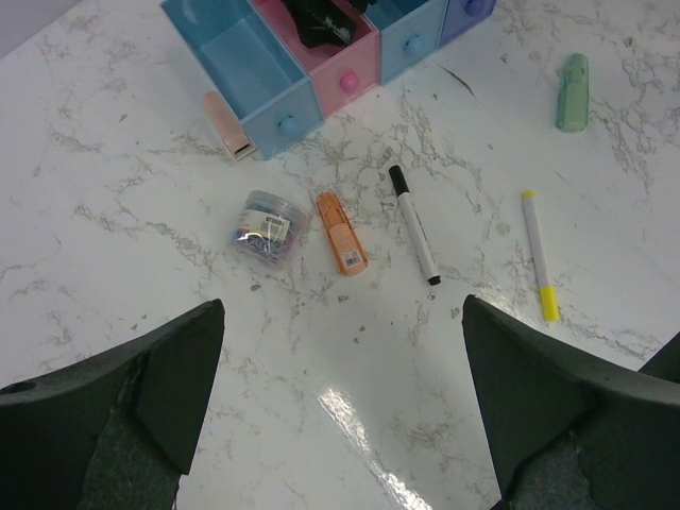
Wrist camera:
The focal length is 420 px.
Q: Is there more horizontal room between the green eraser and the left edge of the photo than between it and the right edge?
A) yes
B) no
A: A
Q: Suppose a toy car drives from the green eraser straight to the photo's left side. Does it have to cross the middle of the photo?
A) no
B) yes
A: B
